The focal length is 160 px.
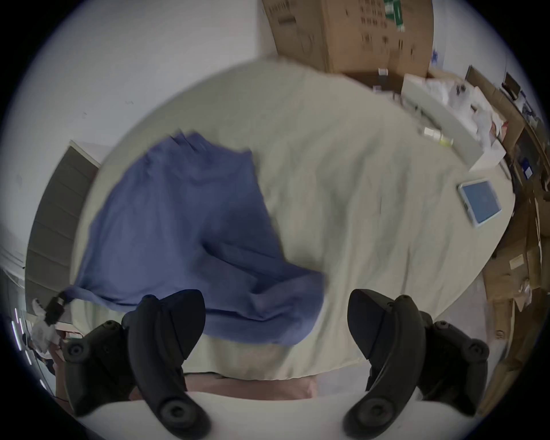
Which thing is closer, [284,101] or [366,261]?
[366,261]

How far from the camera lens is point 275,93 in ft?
1.07

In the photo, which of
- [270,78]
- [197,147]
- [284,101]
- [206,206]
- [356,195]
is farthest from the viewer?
[270,78]

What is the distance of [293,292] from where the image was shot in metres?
0.16

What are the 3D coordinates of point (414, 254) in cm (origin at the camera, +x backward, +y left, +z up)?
(-14.0, -16.1, -3.9)

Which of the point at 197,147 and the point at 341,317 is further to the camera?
the point at 197,147

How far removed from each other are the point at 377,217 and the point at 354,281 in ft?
0.26

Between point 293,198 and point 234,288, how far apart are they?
128mm

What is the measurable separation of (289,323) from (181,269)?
161mm

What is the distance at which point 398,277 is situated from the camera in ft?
0.45

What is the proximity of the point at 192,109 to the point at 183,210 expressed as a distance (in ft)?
1.33

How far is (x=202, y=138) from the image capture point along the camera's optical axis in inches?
10.92

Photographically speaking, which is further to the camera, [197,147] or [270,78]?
[270,78]

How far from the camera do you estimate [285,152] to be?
23.3cm

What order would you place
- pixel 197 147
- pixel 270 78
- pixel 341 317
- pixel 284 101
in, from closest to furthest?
pixel 341 317 → pixel 197 147 → pixel 284 101 → pixel 270 78

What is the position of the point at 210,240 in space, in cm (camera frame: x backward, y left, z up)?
(-20.3, 8.6, -2.7)

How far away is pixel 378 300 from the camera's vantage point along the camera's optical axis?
7.3cm

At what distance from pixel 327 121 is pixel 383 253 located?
23.4cm

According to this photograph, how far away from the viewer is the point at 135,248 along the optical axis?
8.85 inches

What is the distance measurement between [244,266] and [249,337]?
0.08 meters

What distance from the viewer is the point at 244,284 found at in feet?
0.56

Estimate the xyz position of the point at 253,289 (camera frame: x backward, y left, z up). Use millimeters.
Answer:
(-167, 24, -76)

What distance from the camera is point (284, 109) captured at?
0.28 metres
